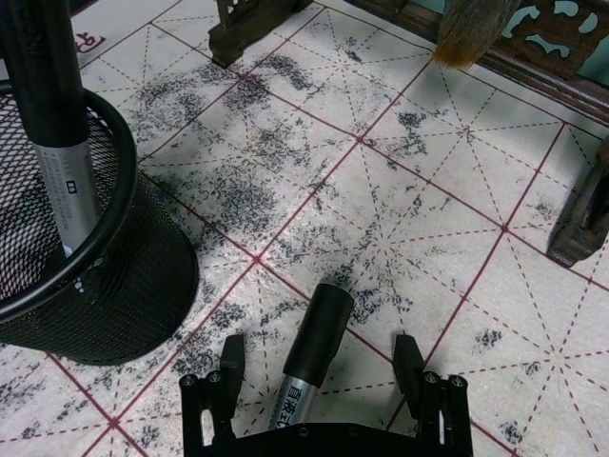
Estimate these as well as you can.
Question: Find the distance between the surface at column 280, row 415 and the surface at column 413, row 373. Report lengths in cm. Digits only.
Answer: 5.8

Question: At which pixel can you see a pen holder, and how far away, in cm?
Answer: column 144, row 287, 14.6 centimeters

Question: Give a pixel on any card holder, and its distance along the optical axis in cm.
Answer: Not visible.

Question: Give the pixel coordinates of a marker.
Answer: column 316, row 344

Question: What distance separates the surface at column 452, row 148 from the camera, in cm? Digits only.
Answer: 23.4

